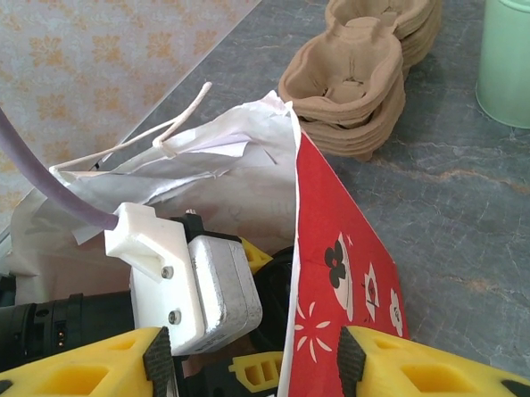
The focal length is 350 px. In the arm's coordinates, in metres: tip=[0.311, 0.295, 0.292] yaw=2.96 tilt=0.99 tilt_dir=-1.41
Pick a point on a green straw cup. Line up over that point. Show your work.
Green straw cup: at (505, 84)
Where the gripper would land: (392, 368)
Offset right in the picture ≈ 0.140 m
Offset up in the picture ≈ 0.227 m
Picture right, in the arm's axes = (cos(yaw), sin(yaw)) = (cos(2.96), sin(2.96)) = (-0.984, 0.181)
Picture up, in the arm's axes = (-sin(yaw), cos(yaw)) = (-0.181, -0.984)
Move = offset right × picture right + offset up × picture up = 0.140 × (-0.984, 0.181) + 0.227 × (-0.181, -0.984) = (-0.179, -0.198) m
New position = tip + move = (0.311, 0.295) + (-0.179, -0.198) = (0.132, 0.097) m
Length of the move = √((-0.179)² + (-0.198)²) = 0.267 m
Lined up before moving (within 0.02 m)? 0.267 ≥ 0.02, so no
